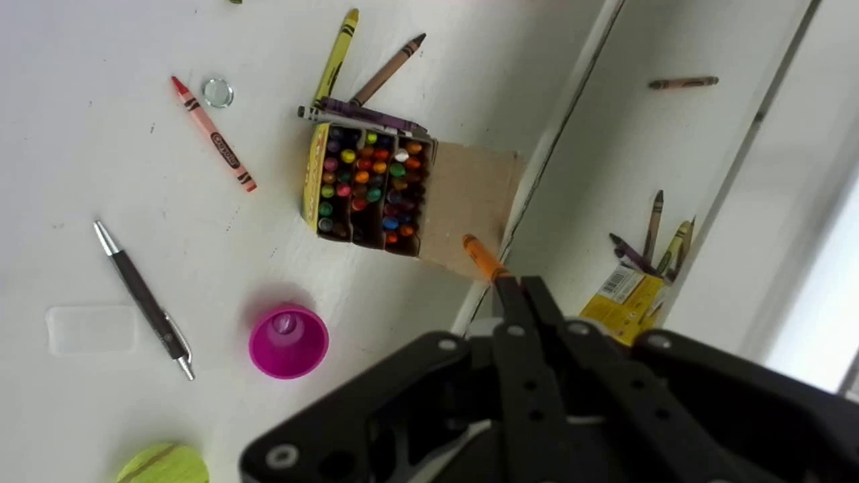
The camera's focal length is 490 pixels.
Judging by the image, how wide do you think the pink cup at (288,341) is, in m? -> About 0.059 meters
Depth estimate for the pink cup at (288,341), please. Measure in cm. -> About 40.7 centimeters
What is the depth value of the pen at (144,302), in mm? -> About 358 millimeters
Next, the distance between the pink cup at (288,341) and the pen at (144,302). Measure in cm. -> About 10.9 centimeters
